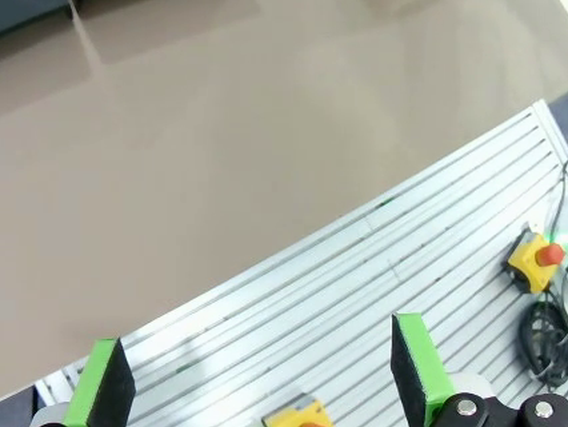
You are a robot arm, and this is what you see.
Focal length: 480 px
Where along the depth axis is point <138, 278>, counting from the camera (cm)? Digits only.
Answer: 48.9
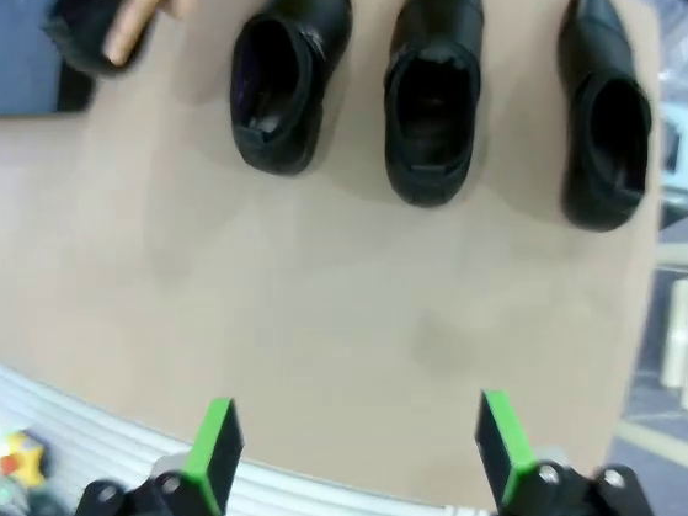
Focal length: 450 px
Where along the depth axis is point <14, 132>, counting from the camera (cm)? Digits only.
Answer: 50.9
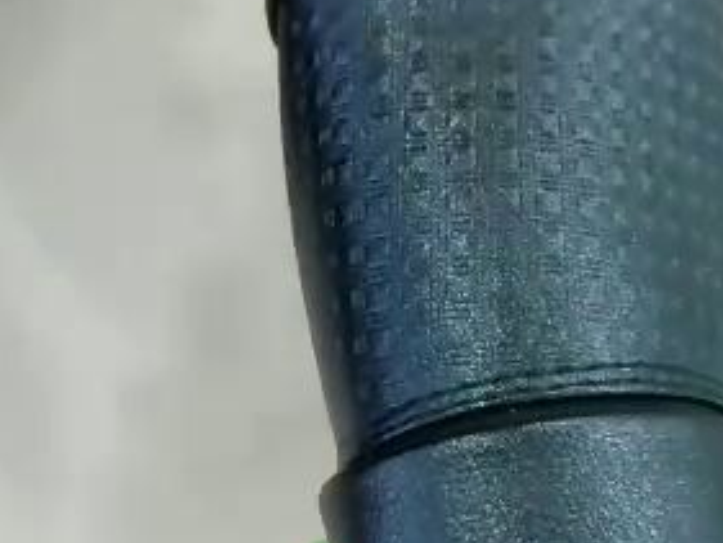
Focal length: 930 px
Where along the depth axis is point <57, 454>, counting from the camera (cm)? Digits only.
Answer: 33.6
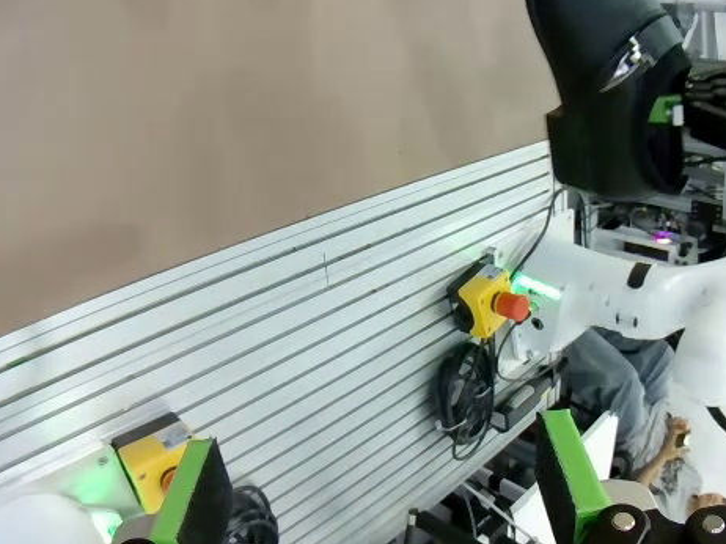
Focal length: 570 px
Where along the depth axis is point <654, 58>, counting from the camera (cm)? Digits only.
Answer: 32.8
